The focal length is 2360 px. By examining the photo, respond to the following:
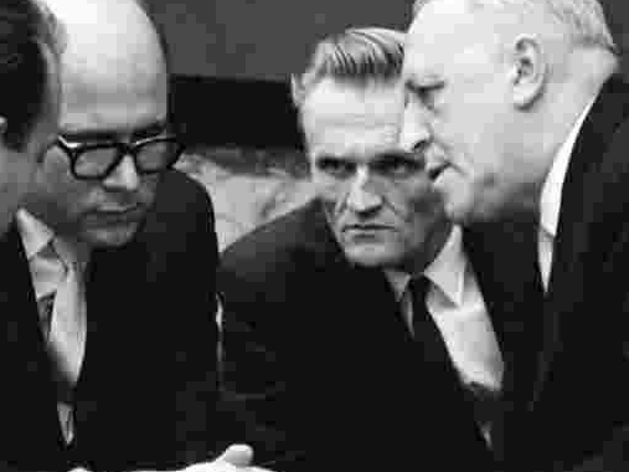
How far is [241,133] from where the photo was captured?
5.81m

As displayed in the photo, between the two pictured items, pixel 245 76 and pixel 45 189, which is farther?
pixel 245 76

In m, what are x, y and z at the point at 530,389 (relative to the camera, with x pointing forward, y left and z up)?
(4.07, -0.37, -0.26)

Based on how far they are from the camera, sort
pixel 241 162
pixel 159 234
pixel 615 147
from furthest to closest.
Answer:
1. pixel 241 162
2. pixel 159 234
3. pixel 615 147

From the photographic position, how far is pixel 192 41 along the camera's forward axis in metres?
5.85

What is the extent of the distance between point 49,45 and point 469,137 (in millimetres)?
761

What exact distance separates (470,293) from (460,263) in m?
0.06

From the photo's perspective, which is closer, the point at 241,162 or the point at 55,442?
the point at 55,442

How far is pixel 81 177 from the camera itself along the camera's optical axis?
4.17 meters

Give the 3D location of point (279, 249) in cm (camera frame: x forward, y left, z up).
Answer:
(453, 7, -2)

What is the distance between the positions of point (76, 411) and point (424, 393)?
66cm

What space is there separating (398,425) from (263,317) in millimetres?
327

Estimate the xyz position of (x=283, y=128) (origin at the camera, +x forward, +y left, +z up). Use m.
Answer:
(5.80, 0.08, 0.26)

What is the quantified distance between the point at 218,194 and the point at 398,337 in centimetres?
142

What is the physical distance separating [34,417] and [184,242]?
497 mm

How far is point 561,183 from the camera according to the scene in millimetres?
3931

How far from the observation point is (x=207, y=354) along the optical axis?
445 centimetres

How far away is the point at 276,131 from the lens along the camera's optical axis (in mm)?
5800

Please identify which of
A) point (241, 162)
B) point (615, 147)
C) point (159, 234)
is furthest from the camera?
point (241, 162)

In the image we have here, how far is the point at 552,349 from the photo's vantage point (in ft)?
12.3

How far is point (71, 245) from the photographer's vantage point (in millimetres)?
4302

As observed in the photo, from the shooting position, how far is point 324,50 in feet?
15.4
